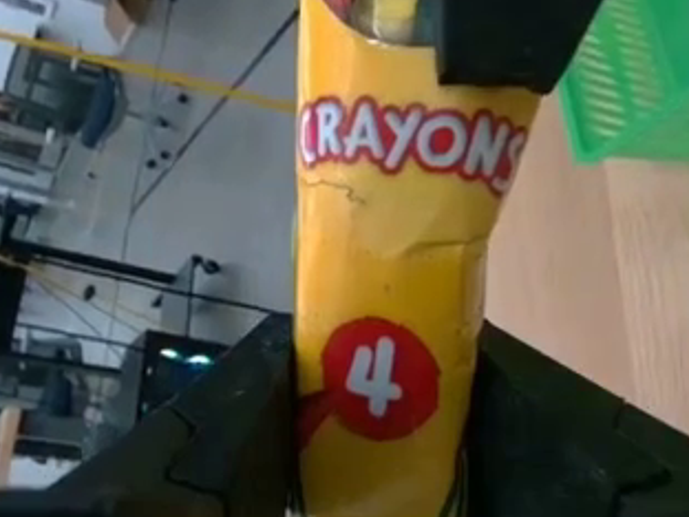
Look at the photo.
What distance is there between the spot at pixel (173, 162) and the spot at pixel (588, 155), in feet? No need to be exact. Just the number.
14
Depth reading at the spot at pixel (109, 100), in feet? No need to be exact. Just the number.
16
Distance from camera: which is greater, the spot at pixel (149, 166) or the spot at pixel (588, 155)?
spot at pixel (149, 166)
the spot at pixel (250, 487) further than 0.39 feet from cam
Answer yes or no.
no
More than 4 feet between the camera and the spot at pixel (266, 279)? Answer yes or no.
yes
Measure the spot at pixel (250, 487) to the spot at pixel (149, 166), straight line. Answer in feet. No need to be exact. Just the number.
17
